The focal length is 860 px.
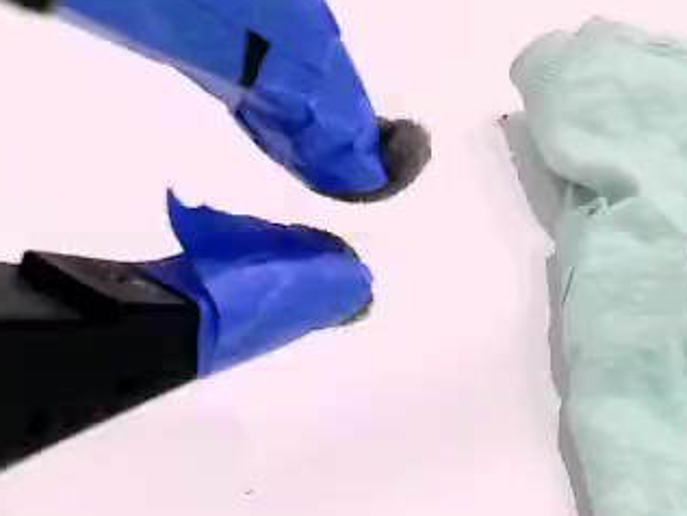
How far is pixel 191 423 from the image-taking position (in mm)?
103

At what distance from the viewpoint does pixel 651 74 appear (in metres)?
0.13

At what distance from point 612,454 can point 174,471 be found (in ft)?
0.16

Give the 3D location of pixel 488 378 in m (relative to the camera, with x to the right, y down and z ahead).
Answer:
(0.017, 0.014, 0.099)

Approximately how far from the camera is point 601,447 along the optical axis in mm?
80

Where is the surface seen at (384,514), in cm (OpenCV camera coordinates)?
(0.4, 2.6, 8.5)

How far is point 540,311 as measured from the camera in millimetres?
108

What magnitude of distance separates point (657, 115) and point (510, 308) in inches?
1.51

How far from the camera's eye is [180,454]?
99mm

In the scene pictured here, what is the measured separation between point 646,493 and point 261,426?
0.04 meters

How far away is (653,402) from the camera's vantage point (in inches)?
3.27

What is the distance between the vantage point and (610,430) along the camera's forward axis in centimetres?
8.1

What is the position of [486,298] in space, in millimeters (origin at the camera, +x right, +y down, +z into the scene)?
(19, 5, 112)

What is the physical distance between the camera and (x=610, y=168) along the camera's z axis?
113 mm

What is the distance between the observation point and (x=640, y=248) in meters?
0.10
